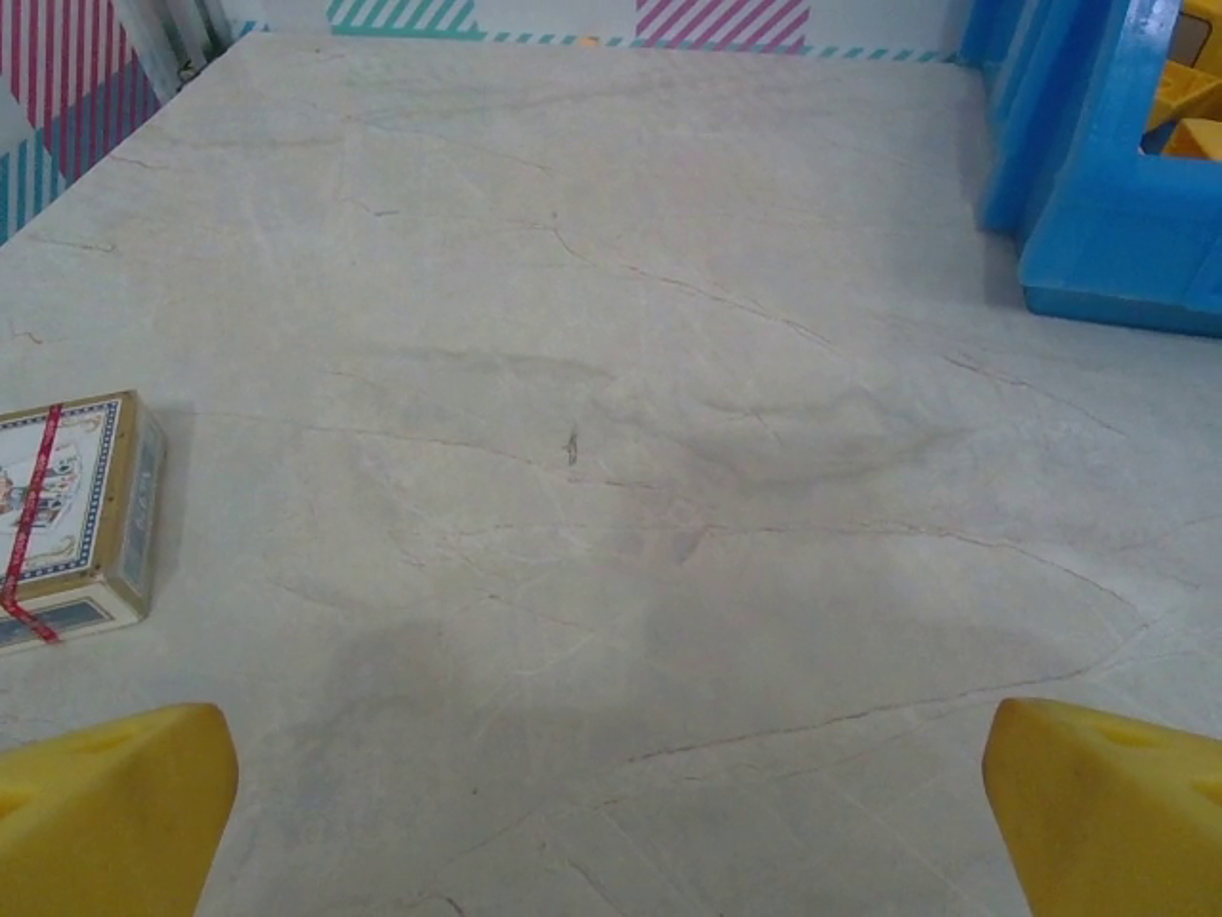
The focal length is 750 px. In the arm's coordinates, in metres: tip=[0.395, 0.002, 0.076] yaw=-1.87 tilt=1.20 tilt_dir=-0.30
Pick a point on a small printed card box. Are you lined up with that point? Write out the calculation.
Small printed card box: pixel (67, 505)
Where the gripper would land if it went straight down: (604, 870)
Error right in the picture ≈ -0.121 m
Error up in the picture ≈ 0.069 m
Picture right, in the arm's axes = (cos(yaw), sin(yaw)) = (cos(-1.87), sin(-1.87)) = (-0.295, -0.956)
Picture up, in the arm's axes = (-sin(yaw), cos(yaw)) = (0.956, -0.295)
Move = error right * picture right + error up * picture up = -0.121 * (-0.295, -0.956) + 0.069 * (0.956, -0.295) = (0.102, 0.095) m
Target = tip + move = (0.395, 0.002) + (0.102, 0.095) = (0.497, 0.097) m
Length of the move = sqrt(0.102^2 + 0.095^2) = 0.139 m
Lined up (within 0.02 m)? 0.139 >= 0.02, so no
